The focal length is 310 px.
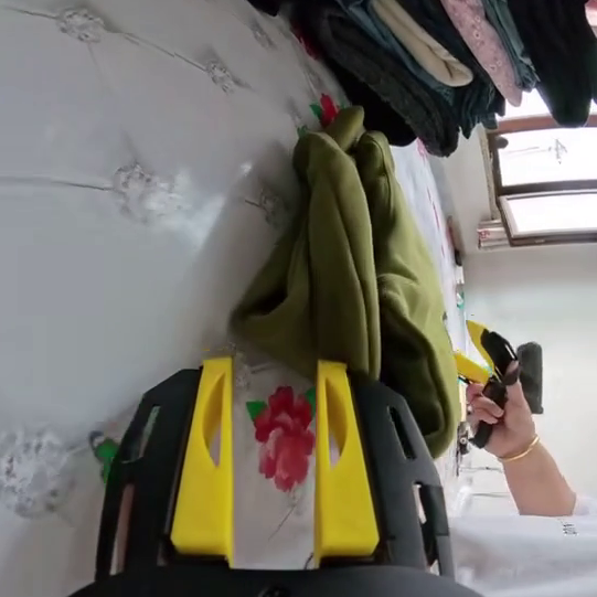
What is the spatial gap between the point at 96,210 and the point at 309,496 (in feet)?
0.782

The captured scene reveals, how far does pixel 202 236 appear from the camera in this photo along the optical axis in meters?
0.171

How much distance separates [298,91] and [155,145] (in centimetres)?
24.2

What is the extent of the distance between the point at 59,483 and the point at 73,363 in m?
0.047

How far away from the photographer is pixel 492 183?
5.781ft

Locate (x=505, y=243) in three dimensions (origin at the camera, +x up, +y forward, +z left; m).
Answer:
(0.429, 1.864, -1.404)

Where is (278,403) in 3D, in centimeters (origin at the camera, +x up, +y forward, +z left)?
(-7.1, 20.3, 1.3)

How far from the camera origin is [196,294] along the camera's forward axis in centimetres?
16.1

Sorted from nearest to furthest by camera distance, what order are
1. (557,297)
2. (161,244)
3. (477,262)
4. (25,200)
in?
1. (25,200)
2. (161,244)
3. (557,297)
4. (477,262)

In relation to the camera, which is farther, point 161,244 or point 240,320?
point 240,320

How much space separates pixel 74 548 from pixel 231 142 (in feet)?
0.803

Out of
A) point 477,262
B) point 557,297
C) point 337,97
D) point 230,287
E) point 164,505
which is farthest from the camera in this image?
point 477,262

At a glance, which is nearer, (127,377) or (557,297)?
(127,377)

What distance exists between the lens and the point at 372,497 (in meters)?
0.065

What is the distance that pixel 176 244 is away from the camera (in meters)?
0.154

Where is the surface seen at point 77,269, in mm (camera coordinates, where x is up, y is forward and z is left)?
(15, 108, 89)

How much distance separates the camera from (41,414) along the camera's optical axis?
82 mm

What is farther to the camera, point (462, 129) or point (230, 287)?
point (462, 129)

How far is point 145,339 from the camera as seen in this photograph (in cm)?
12.9

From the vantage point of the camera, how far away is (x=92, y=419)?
0.098m

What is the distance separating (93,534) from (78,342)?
0.078m

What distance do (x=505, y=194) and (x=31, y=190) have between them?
261.7cm

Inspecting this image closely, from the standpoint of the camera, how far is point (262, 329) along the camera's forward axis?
0.577 ft
